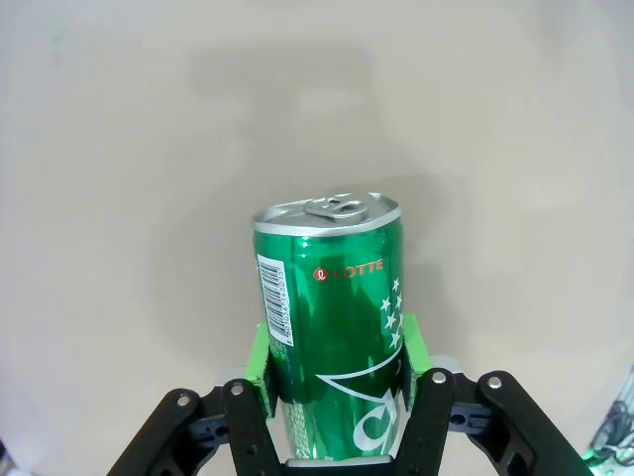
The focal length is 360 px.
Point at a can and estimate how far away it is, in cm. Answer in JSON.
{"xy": [329, 253], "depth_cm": 9.8}
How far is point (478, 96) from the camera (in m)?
0.147
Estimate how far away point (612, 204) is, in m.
0.167
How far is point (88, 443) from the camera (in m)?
0.206
